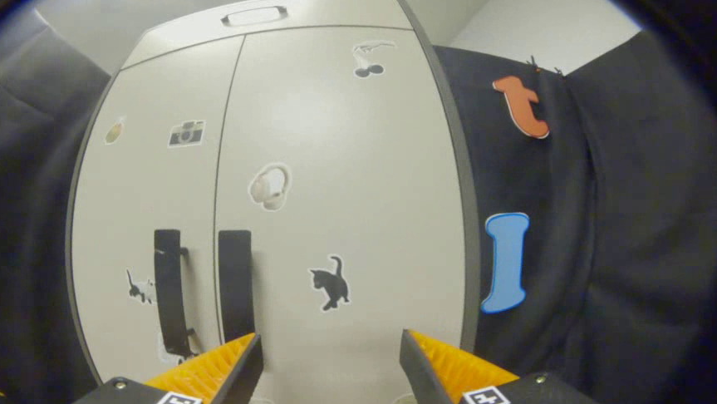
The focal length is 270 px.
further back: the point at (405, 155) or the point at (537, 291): the point at (537, 291)
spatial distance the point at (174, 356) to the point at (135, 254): 14.8 cm
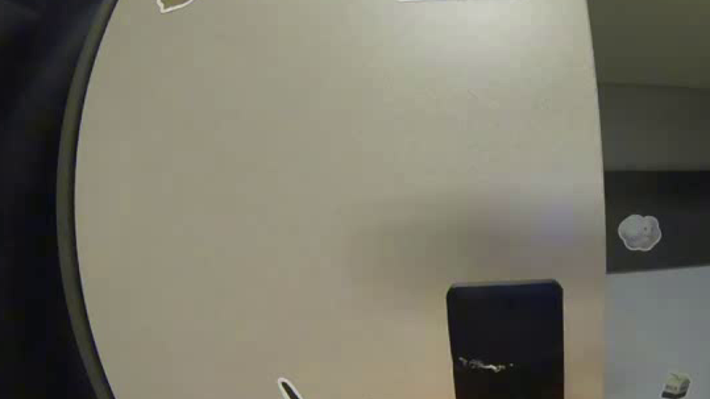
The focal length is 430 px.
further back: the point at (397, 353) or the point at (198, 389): the point at (198, 389)
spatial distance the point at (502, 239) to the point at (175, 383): 16.4 cm
